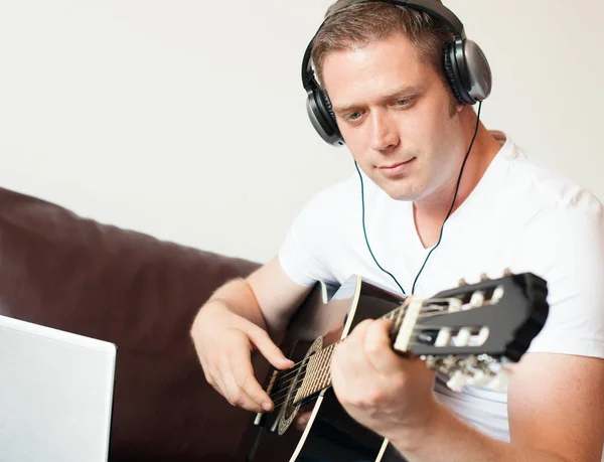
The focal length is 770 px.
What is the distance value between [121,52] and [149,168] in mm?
277

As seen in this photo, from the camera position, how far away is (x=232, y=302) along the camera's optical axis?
154cm

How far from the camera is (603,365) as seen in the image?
3.28ft

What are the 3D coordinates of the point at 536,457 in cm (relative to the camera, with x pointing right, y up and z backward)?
(28, -27, -90)

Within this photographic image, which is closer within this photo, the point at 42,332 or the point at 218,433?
the point at 42,332

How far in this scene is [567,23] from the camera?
6.32ft

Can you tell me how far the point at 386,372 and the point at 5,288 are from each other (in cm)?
100

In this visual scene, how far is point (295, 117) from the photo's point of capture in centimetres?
188

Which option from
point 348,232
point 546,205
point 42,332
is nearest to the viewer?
point 42,332

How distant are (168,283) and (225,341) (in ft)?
0.85

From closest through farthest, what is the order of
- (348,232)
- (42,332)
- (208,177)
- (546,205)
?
1. (42,332)
2. (546,205)
3. (348,232)
4. (208,177)

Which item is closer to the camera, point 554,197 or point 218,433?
point 554,197

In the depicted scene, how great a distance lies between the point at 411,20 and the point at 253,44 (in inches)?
30.0

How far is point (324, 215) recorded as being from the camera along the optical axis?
1.51 metres

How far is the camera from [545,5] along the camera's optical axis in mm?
1910

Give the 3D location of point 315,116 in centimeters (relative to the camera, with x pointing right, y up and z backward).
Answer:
(2, 20, -131)

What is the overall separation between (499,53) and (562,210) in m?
0.92

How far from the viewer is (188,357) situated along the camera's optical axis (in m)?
1.57

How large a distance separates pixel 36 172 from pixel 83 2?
1.34ft

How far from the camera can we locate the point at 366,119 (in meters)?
1.19

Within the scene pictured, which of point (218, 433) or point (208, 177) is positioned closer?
point (218, 433)

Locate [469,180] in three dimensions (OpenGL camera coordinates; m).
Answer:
(0.27, 0.08, -1.25)

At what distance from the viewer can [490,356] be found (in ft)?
2.15
